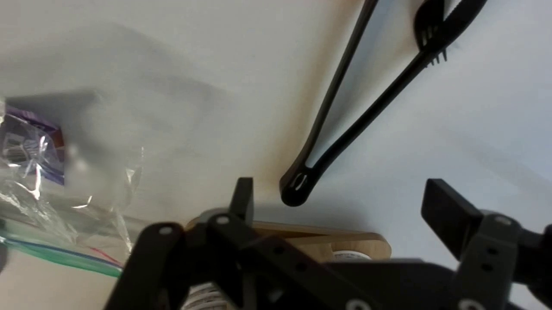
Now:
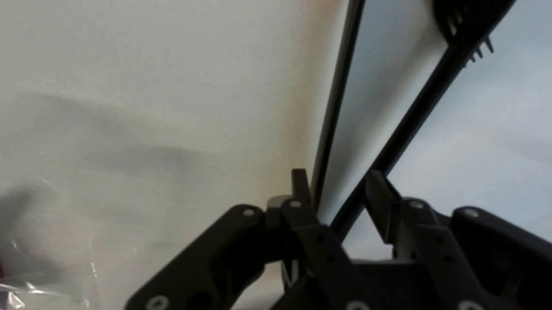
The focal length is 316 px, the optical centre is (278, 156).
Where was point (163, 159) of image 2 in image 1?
[194, 89]
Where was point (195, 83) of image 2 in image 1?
[228, 40]
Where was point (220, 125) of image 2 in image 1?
[239, 73]
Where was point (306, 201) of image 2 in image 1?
on the gripper
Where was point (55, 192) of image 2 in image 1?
[114, 97]
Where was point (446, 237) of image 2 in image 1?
on the gripper
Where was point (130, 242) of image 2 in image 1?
[158, 144]
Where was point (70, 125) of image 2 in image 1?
[136, 51]
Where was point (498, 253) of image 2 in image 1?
on the gripper
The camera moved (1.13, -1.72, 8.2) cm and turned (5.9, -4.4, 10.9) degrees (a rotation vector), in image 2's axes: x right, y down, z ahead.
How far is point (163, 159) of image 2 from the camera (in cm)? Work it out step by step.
Match in image 1: (194, 89)
Lens distortion: small
With the camera's turn undone = (194, 89) rotated by (-5.9, 4.4, -10.9) degrees = (213, 137)
Parallax in x = 213 - 163 = 50 px
Pixels from centre = 213 - 278 = -65 px
Depth = (focal length × move right - pixels from centre × move ahead) / parallax = (316 × 1.13 - (-65) × 8.2) / 50 = (357.08 - (-533)) / 50 = 890.08 / 50 = 17.8 cm
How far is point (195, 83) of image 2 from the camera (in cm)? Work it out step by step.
Match in image 1: (228, 40)
Lens distortion: small
With the camera's turn undone = (228, 40) rotated by (-5.9, 4.4, -10.9) degrees = (237, 85)
Parallax in x = 237 - 195 = 42 px
Pixels from centre = 237 - 278 = -41 px
Depth = (focal length × move right - pixels from centre × move ahead) / parallax = (316 × 1.13 - (-41) × 8.2) / 42 = (357.08 - (-336.2)) / 42 = 693.28 / 42 = 16.5 cm
